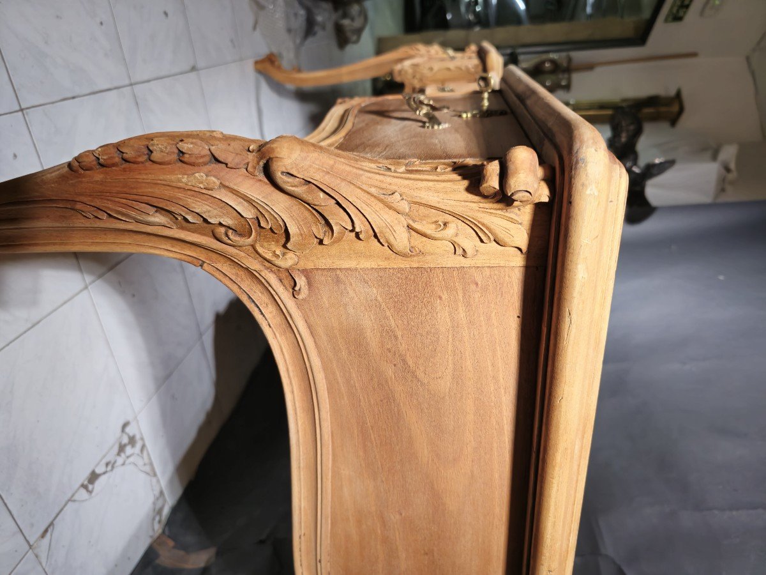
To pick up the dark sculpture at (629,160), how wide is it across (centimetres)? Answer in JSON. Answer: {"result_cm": 21}
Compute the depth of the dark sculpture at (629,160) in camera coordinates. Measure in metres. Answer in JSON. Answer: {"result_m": 2.46}
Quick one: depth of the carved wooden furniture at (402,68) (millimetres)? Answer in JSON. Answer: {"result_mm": 1704}
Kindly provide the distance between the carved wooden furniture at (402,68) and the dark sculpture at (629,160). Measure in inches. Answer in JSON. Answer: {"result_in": 48}
